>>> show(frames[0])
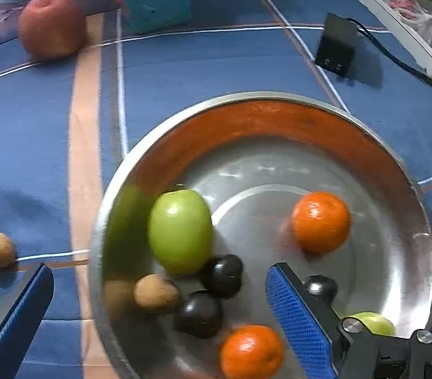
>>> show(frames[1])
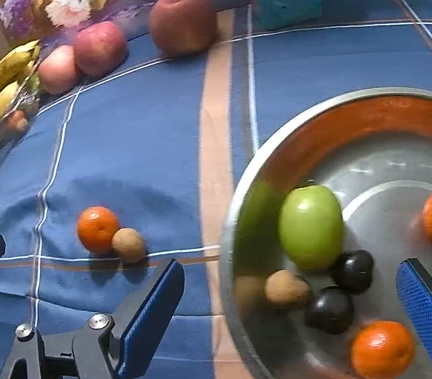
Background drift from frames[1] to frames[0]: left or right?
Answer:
Left.
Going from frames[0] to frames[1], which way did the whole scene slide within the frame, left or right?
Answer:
Right.
